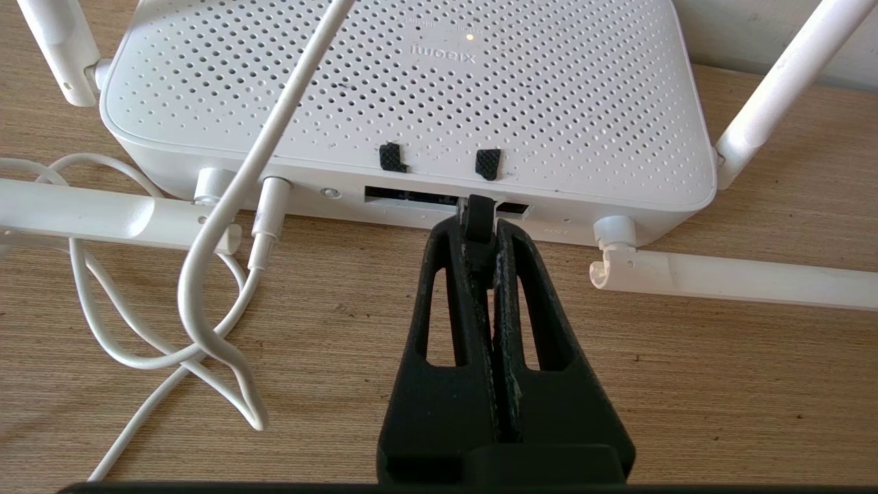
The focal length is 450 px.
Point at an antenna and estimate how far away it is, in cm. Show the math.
Pixel: (806, 43)
Edges: (769, 71), (799, 95)
Size in pixels = √((799 − 769)² + (95 − 71)²) = 38 px
Physical size ≈ 1.2 cm
Depth = focal length × physical size / size in pixels = 450 × 1.2 / 38 = 14.2 cm
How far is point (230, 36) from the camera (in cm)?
14.7
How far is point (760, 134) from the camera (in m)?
0.162
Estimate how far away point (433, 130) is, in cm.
14.5
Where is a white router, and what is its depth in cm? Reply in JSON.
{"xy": [516, 101], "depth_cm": 15.3}
